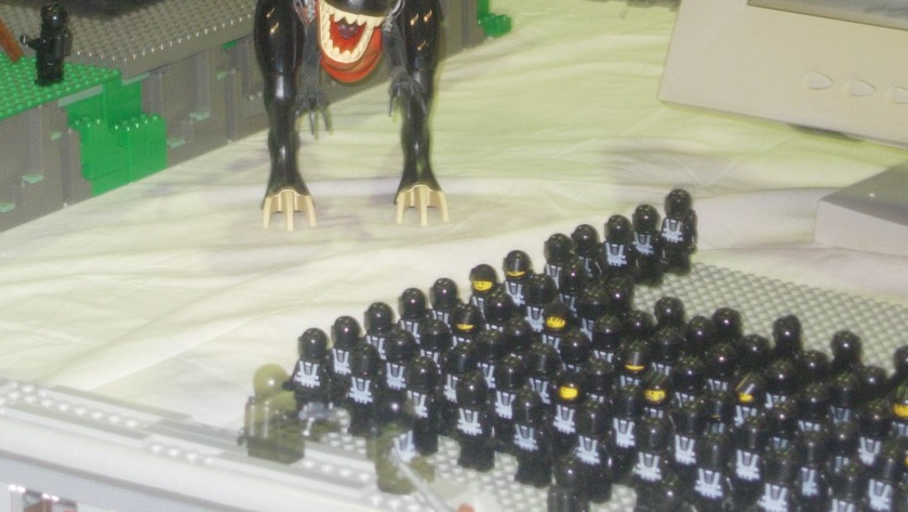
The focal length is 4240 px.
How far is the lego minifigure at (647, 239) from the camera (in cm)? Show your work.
Opposite edges: (644, 203), (651, 284)
Actual size: about 4.1 cm
Apparent size = sqrt((651 - 644)^2 + (284 - 203)^2) = 81 px
Distance from the camera = focal length * actual size / apparent size = 4240 * 4.1 / 81 = 214.6 cm
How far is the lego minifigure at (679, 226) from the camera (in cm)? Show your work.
Opposite edges: (679, 188), (679, 272)
Actual size: about 4.3 cm
Apparent size = 272 - 188 = 84 px
Distance from the camera = focal length * actual size / apparent size = 4240 * 4.3 / 84 = 217.0 cm
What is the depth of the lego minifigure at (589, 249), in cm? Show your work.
Opposite edges: (583, 223), (596, 283)
Actual size: about 3.0 cm
Apparent size = sqrt((596 - 583)^2 + (283 - 223)^2) = 61 px
Distance from the camera = focal length * actual size / apparent size = 4240 * 3.0 / 61 = 208.5 cm
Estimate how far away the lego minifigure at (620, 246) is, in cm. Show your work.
Opposite edges: (620, 214), (619, 276)
Actual size: about 3.1 cm
Apparent size = sqrt((620 - 619)^2 + (276 - 214)^2) = 62 px
Distance from the camera = focal length * actual size / apparent size = 4240 * 3.1 / 62 = 212.0 cm
